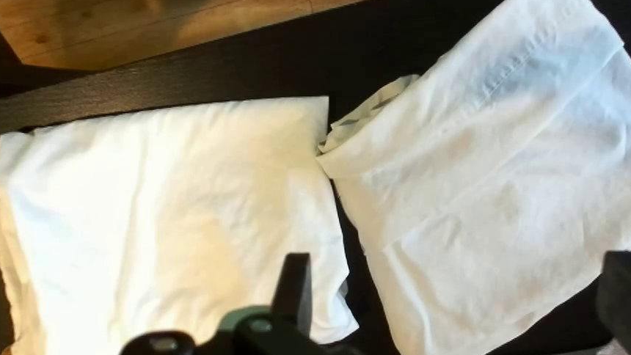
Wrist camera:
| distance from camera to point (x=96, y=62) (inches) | 47.9 |
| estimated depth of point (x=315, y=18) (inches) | 17.1 |
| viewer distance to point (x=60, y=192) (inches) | 16.7 |
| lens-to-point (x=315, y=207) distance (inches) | 16.7 |
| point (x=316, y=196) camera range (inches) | 16.8 |
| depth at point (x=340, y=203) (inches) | 17.3 |
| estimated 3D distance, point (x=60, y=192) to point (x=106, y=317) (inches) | 4.0 |
